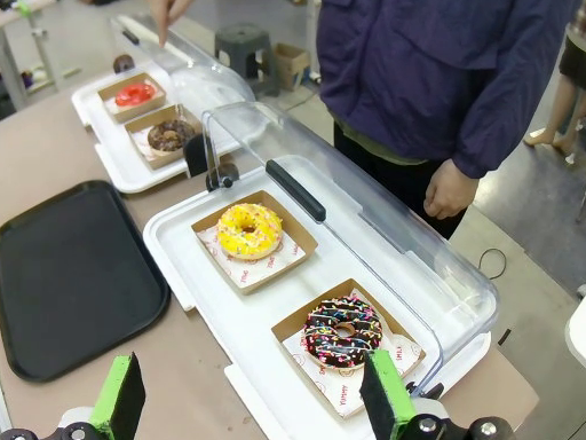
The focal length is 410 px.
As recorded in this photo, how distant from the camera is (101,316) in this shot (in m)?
0.52

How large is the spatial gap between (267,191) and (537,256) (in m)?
1.54

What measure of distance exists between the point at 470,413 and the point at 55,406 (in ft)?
1.69

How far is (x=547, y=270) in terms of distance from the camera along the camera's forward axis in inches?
62.58

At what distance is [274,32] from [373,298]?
2924 millimetres

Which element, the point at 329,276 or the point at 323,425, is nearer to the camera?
the point at 323,425

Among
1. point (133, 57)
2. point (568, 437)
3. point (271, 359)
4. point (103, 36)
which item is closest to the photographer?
point (271, 359)

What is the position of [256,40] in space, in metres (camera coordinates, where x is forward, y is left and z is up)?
(2.352, 0.212, 1.088)

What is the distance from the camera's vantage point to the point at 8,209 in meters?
0.67

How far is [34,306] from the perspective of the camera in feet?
1.74

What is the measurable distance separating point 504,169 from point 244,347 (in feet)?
6.72

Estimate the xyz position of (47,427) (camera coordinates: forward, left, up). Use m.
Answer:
(0.405, 0.304, -0.258)

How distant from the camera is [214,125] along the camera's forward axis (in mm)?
609

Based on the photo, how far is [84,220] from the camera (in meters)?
0.65

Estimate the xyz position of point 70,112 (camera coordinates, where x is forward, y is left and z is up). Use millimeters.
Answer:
(896, 545, 267)

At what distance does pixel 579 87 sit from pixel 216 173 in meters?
2.20

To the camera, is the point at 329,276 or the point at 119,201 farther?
the point at 119,201

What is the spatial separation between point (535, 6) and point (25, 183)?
0.92 m

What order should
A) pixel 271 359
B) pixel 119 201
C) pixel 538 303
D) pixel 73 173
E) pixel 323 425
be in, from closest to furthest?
pixel 323 425 → pixel 271 359 → pixel 119 201 → pixel 73 173 → pixel 538 303

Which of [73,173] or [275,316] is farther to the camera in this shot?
[73,173]

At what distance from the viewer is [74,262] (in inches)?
22.99

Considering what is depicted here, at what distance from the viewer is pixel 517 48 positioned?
0.45 m

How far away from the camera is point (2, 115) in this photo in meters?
2.27
